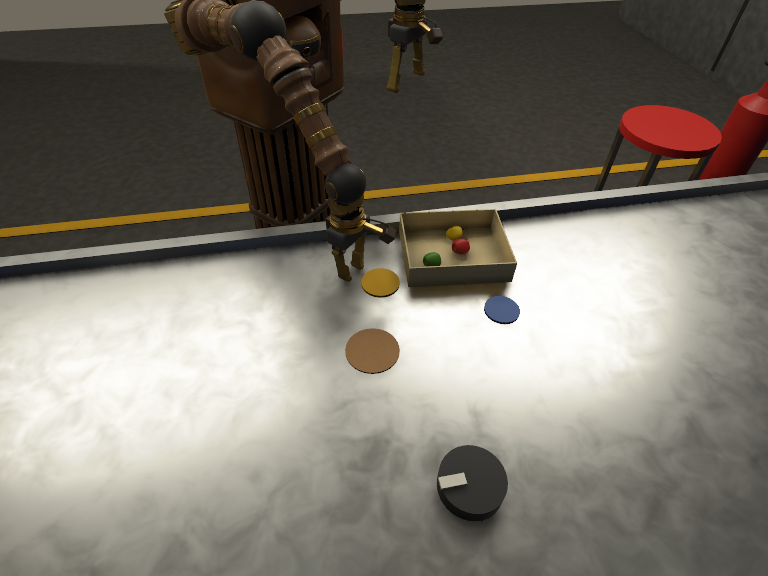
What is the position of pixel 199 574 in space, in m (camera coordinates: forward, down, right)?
(0.635, 0.378, -0.243)

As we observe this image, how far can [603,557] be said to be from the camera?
2.149ft

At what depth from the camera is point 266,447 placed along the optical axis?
2.483 ft

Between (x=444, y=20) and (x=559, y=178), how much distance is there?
2702 mm

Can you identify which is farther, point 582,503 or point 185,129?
point 185,129

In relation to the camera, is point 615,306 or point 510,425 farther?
point 615,306

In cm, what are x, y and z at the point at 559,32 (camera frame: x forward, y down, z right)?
(443.2, -235.2, 161.5)

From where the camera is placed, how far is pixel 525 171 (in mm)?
2837

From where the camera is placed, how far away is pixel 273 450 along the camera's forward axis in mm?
753

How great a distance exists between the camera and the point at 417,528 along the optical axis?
0.677 meters

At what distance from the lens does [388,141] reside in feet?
10.015

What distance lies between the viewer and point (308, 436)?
770 mm

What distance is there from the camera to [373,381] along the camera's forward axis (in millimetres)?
842

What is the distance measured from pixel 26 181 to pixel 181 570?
2.869 meters

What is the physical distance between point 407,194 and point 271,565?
2.212m

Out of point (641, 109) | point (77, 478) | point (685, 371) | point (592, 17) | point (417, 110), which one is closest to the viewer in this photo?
point (77, 478)

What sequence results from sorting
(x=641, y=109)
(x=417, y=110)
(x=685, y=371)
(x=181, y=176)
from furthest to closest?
(x=417, y=110) → (x=181, y=176) → (x=641, y=109) → (x=685, y=371)

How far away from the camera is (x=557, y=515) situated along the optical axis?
692mm

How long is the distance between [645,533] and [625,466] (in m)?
0.096

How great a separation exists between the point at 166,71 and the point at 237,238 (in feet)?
11.140

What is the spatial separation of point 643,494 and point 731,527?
11.8 cm

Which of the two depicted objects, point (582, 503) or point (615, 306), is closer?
point (582, 503)

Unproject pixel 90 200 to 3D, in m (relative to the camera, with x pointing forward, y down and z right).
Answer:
(2.589, -0.471, -1.578)
